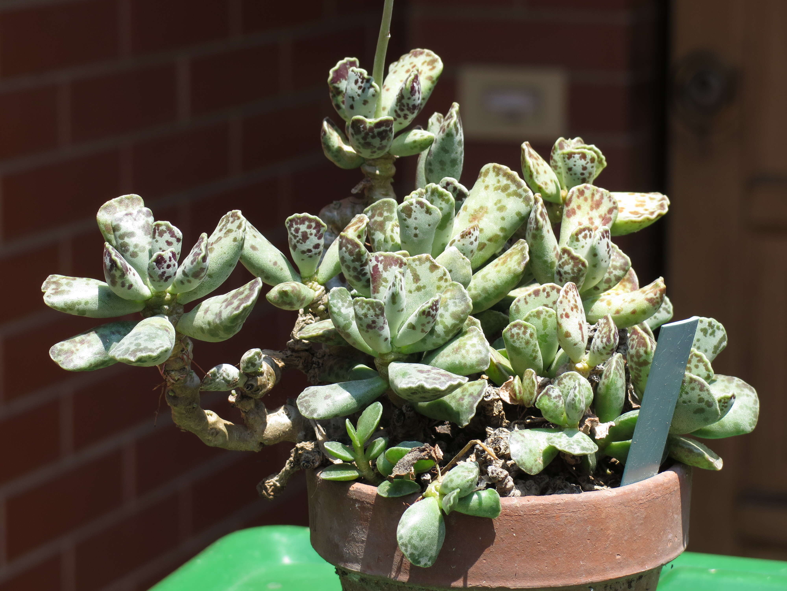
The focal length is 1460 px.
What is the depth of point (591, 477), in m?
0.59
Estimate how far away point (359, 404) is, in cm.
56.0
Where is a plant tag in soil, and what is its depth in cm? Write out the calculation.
Location: (659, 400)
Edges: (636, 481), (683, 321)
Apparent size = √((683 - 636)² + (481 - 321)²) = 167 px
Actual size ≈ 6.4 cm
Distance from the camera = focal length · actual size / apparent size = 1460 · 6.4 / 167 = 56.0 cm
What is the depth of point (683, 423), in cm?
56.8
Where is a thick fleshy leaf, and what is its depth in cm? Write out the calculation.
Location: (494, 210)
Edges: (473, 267), (510, 169)
Apparent size = √((510 - 473)² + (267 - 169)²) = 105 px
Actual size ≈ 4.3 cm
Distance from the camera = focal length · actual size / apparent size = 1460 · 4.3 / 105 = 59.8 cm
